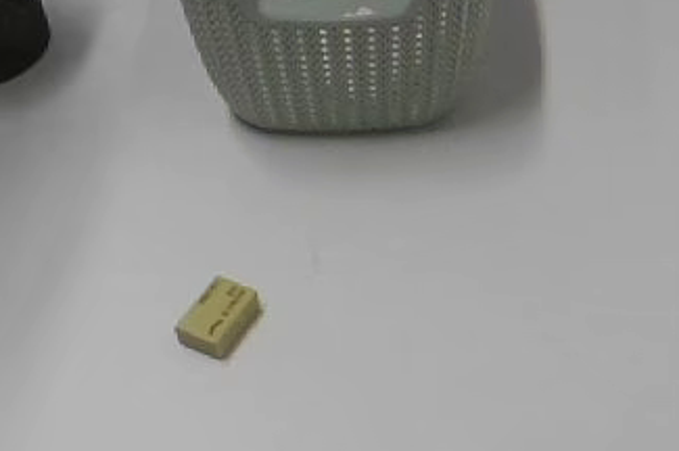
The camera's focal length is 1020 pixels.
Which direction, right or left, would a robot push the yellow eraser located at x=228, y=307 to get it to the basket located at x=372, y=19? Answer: right
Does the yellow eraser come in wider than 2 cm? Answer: yes
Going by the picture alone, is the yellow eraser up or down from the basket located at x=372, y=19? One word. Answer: down
